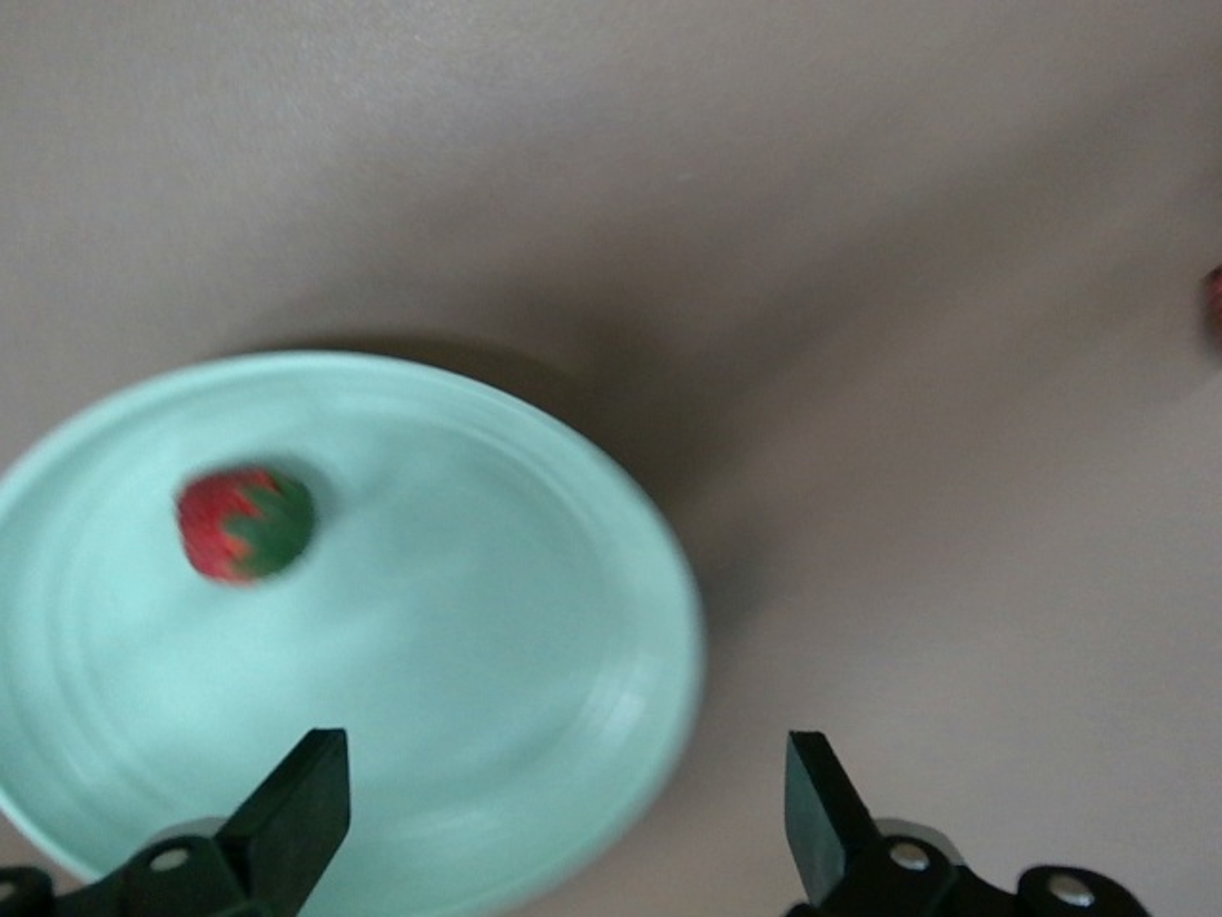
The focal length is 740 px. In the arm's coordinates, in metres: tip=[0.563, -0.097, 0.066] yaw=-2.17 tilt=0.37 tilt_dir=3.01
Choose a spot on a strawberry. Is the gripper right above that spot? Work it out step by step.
Strawberry: at (243, 516)
Going straight down, the gripper lands at: (543, 580)
Error right in the picture ≈ -0.076 m
Error up in the picture ≈ 0.038 m
Picture right, in the arm's axes = (cos(yaw), sin(yaw)) = (cos(-2.17), sin(-2.17)) = (-0.564, -0.826)
Picture up, in the arm's axes = (-sin(yaw), cos(yaw)) = (0.826, -0.564)
Move = error right × picture right + error up × picture up = -0.076 × (-0.564, -0.826) + 0.038 × (0.826, -0.564) = (0.074, 0.041) m
New position = tip + move = (0.563, -0.097) + (0.074, 0.041) = (0.637, -0.056) m
Distance to move = √(0.074² + 0.041²) = 0.085 m
Lined up (within 0.02 m)? 0.085 ≥ 0.02, so no
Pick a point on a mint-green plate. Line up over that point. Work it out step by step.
Mint-green plate: at (485, 612)
Going straight down, the gripper lands at: (543, 580)
Error right in the picture ≈ -0.018 m
Error up in the picture ≈ -0.010 m
Picture right, in the arm's axes = (cos(yaw), sin(yaw)) = (cos(-2.17), sin(-2.17)) = (-0.564, -0.826)
Picture up, in the arm's axes = (-sin(yaw), cos(yaw)) = (0.826, -0.564)
Move = error right × picture right + error up × picture up = -0.018 × (-0.564, -0.826) + (-0.010) × (0.826, -0.564) = (0.002, 0.021) m
New position = tip + move = (0.563, -0.097) + (0.002, 0.021) = (0.565, -0.076) m
Distance to move = √(0.002² + 0.021²) = 0.021 m
Lined up already (within 0.02 m)? 0.021 ≥ 0.02, so no
